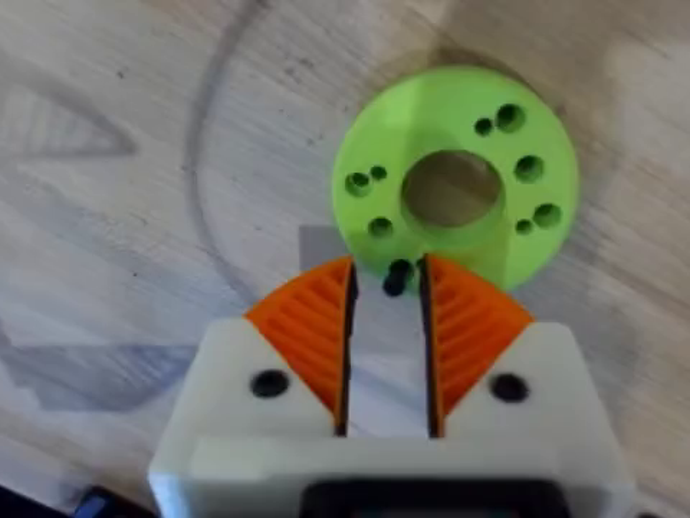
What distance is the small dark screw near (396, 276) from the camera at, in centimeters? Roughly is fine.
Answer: It's 20 centimeters away.
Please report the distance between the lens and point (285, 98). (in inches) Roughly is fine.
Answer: Maybe 8 inches.
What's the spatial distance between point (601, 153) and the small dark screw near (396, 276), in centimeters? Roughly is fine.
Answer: Roughly 9 centimeters.
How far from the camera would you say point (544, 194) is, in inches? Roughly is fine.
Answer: I'd estimate 7 inches.
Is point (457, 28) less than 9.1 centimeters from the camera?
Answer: No.
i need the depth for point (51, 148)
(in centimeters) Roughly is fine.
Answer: Looks like 23 centimeters.
